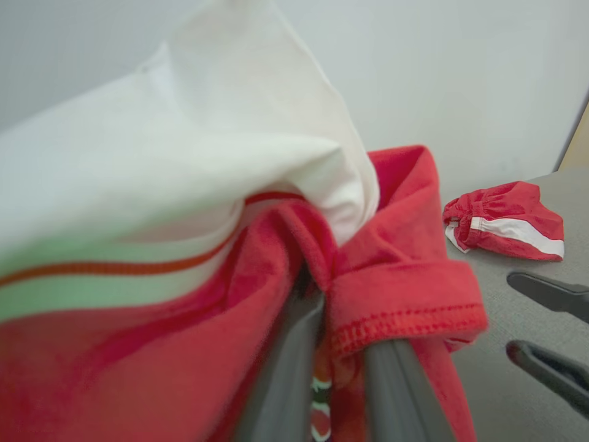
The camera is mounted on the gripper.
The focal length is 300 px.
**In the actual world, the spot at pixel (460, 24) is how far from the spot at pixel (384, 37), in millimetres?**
249

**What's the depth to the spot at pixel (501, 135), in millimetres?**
1003

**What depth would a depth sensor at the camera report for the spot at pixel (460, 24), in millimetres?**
726

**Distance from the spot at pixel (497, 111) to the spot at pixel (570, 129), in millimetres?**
641

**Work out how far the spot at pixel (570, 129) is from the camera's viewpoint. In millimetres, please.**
1210

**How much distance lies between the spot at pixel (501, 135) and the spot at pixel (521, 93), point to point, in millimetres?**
150

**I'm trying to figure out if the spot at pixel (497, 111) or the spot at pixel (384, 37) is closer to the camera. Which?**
spot at pixel (384, 37)

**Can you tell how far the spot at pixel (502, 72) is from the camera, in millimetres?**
868

